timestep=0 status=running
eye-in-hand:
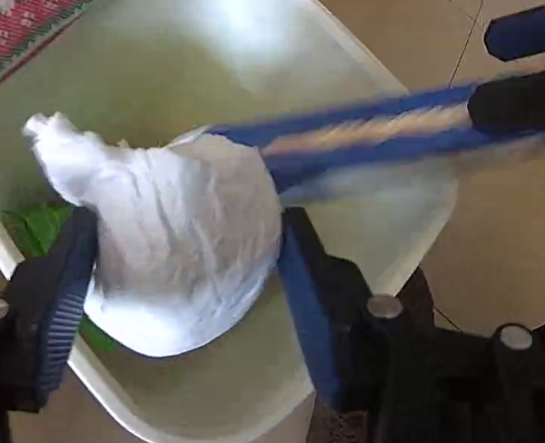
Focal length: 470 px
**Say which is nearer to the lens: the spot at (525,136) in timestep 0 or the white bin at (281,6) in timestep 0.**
the spot at (525,136) in timestep 0

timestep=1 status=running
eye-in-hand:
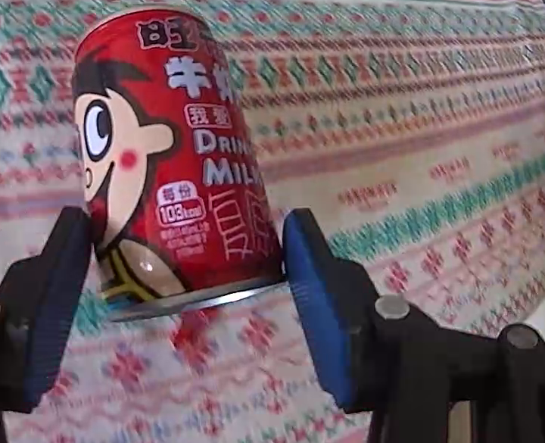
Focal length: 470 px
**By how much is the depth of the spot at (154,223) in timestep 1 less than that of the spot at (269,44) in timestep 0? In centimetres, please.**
19.7 centimeters

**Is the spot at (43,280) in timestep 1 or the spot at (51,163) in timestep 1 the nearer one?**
the spot at (43,280) in timestep 1

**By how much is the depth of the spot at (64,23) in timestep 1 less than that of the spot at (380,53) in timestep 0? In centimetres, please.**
49.7 centimeters

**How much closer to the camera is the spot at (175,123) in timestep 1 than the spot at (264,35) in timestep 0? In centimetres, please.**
19.1 centimeters

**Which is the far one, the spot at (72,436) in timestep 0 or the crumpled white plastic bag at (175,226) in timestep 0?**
the spot at (72,436) in timestep 0

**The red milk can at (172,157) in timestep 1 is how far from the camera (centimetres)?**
about 9.9 centimeters

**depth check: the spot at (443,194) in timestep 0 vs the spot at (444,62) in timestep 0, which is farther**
the spot at (444,62) in timestep 0

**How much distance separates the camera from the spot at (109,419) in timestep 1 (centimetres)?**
about 15.5 centimeters

